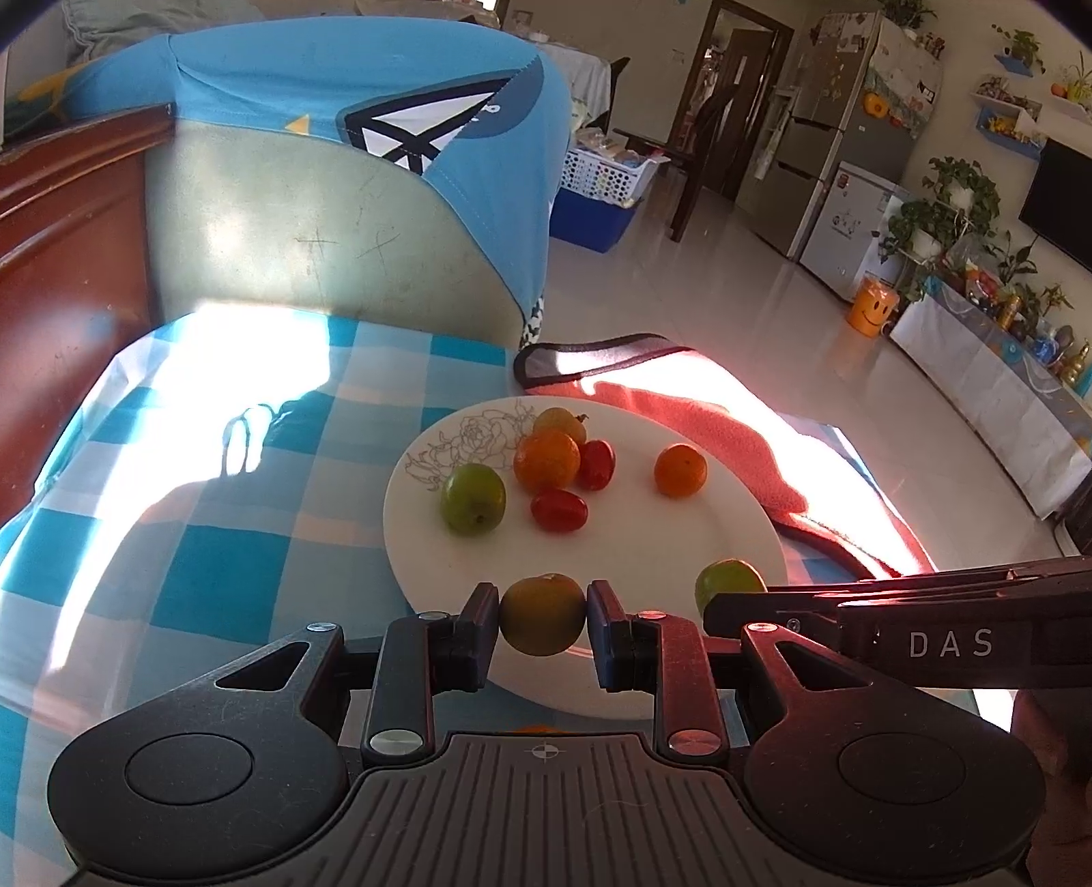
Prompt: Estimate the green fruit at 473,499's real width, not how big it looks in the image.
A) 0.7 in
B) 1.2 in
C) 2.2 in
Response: B) 1.2 in

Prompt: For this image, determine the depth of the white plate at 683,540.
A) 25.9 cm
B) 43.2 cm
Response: A) 25.9 cm

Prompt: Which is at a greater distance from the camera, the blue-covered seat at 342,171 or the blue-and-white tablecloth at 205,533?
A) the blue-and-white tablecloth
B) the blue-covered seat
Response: B) the blue-covered seat

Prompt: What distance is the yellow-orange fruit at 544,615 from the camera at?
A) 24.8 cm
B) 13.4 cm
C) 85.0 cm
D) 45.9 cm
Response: B) 13.4 cm

